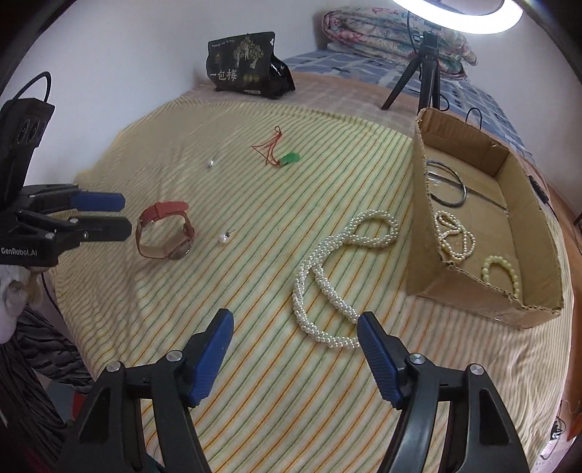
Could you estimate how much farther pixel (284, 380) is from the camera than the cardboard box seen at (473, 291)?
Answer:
about 3.3 cm
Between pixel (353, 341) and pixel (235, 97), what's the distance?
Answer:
about 49.5 cm
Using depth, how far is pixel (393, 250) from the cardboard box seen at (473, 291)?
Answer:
about 8.6 cm
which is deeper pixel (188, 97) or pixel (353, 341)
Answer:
pixel (188, 97)
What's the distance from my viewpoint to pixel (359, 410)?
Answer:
about 12.5 cm
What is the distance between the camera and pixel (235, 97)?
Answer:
about 38.8 cm
